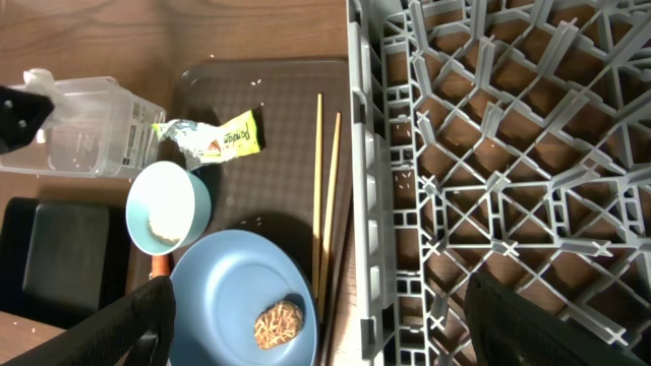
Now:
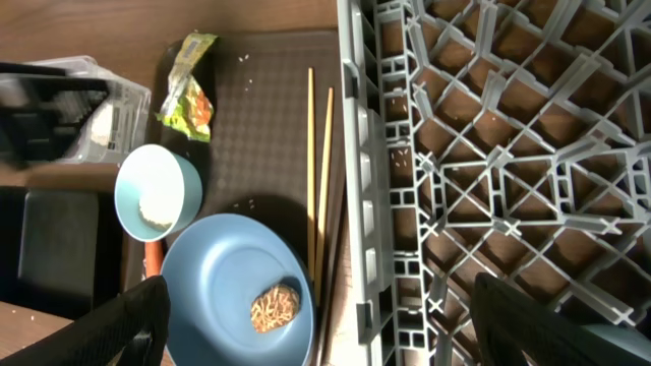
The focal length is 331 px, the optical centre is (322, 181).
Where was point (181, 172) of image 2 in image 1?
[192, 188]
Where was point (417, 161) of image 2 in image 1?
[420, 183]
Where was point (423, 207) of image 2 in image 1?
[425, 228]
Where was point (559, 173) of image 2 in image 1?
[555, 198]
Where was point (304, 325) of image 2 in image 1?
[307, 343]
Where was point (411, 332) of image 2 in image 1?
[412, 352]
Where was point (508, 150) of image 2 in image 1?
[505, 176]
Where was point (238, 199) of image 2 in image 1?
[246, 217]
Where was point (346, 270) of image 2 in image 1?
[349, 288]
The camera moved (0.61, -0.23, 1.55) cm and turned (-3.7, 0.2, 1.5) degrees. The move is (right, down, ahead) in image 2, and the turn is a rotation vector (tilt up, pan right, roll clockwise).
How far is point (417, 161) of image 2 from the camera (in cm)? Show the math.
Match in image 1: (420, 183)
Lens distortion: small
Corrected for the turn = (420, 183) rotated by (3.7, -0.2, -1.5) degrees = (419, 159)
Parallax in x = 419 − 417 = 2 px, too small to triangulate
Depth ≈ 32.3 cm
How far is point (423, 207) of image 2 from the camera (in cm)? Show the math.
Match in image 1: (425, 228)
Lens distortion: small
Corrected for the turn = (425, 228) rotated by (3.7, -0.2, -1.5) degrees = (424, 204)
Parallax in y = 204 − 207 = -3 px, too small to triangulate
Depth ≈ 31.9 cm
